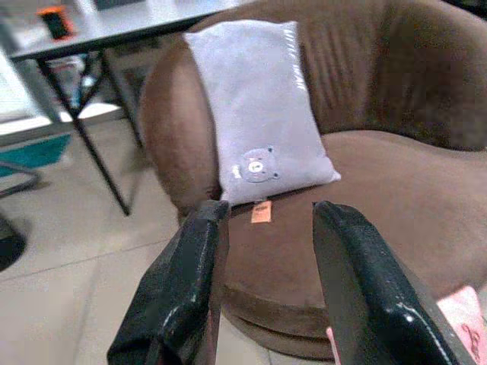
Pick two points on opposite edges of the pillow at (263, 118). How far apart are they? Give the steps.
Actual size ~ 40.1 cm
Endpoints: (238, 20), (282, 192)
Size in pixels = sqrt((282 - 238)**2 + (192 - 20)**2) = 178 px
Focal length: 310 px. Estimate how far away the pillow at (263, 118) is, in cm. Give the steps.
Distance = focal length * actual size / size in pixels = 310 * 40.1 / 178 = 69.8 cm
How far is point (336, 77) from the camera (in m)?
0.863
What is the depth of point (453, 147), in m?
0.817
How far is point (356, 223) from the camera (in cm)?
7.7
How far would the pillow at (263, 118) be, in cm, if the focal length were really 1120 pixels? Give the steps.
Distance = focal length * actual size / size in pixels = 1120 * 40.1 / 178 = 252.3 cm
